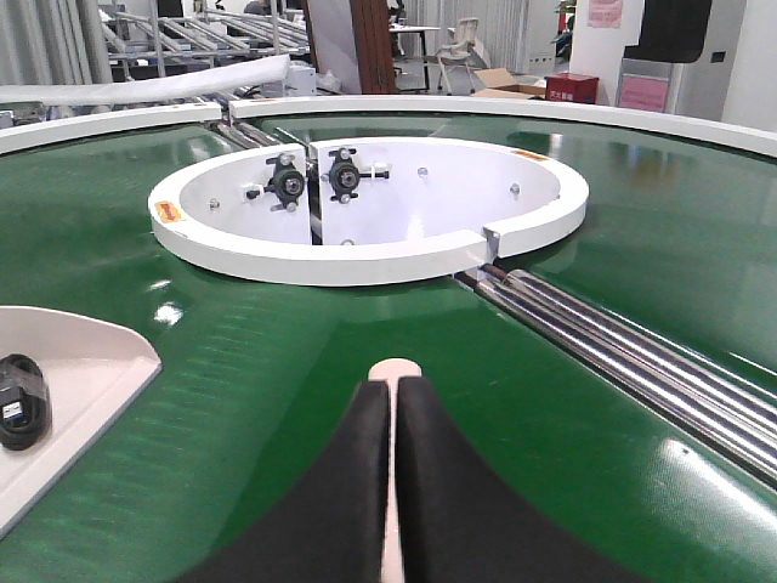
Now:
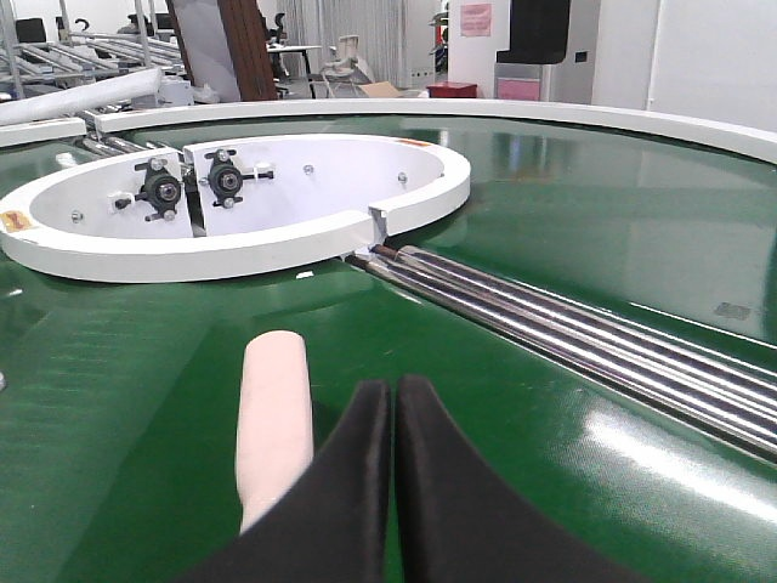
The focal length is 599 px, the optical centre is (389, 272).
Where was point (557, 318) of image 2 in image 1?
[666, 368]
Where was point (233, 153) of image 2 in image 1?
[354, 152]
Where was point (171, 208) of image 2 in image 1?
[294, 200]
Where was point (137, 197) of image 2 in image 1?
[266, 189]
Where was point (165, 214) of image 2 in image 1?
[288, 205]
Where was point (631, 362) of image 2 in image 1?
[739, 427]
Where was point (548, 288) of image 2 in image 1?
[659, 332]
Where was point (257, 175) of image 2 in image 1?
[374, 174]
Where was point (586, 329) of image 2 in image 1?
[696, 384]
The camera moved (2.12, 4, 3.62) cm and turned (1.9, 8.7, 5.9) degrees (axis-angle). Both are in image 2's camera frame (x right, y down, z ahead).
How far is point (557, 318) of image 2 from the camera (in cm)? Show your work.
In image 1: (666, 368)
Lens distortion: small
Corrected for the turn = (666, 368) rotated by (-1.9, -8.7, -5.9) degrees = (572, 359)
Shift in y = 359 - 318 = 41 px
Pixels from centre = 359 - 272 = 87 px
Depth = (focal length * move down - pixels from centre * move ahead) / shift = (599 * 4 - 87 * 3.62) / 41 = (2396 - 314.94) / 41 = 2081.06 / 41 = 50.8 cm
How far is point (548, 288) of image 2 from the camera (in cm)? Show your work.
In image 1: (659, 332)
Lens distortion: small
Corrected for the turn = (659, 332) rotated by (-1.9, -8.7, -5.9) degrees = (562, 326)
Shift in y = 326 - 288 = 38 px
Pixels from centre = 326 - 272 = 54 px
Depth = (focal length * move down - pixels from centre * move ahead) / shift = (599 * 4 - 54 * 3.62) / 38 = (2396 - 195.48) / 38 = 2200.52 / 38 = 57.9 cm
